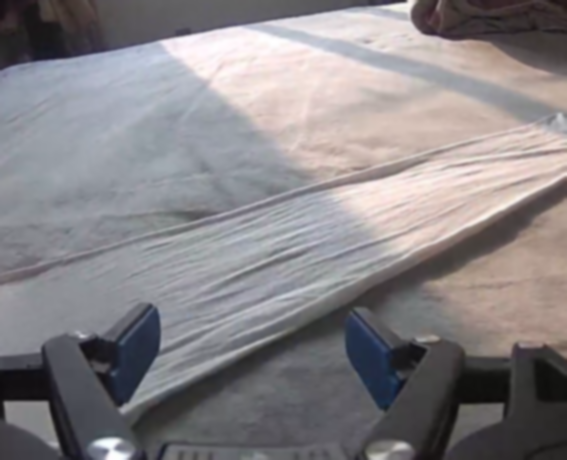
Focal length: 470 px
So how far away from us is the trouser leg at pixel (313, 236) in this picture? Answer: Roughly 0.358 m.
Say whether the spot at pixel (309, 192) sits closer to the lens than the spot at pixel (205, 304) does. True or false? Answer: False.
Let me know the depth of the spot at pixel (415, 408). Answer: Roughly 0.067 m.
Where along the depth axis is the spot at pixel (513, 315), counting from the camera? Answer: Roughly 0.254 m.
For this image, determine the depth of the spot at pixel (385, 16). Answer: Roughly 1.151 m.
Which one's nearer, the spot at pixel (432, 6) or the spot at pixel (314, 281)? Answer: The spot at pixel (314, 281).
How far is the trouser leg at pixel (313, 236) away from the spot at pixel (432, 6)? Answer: Roughly 0.757 m.
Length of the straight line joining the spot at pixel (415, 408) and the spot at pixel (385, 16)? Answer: Roughly 1.259 m.
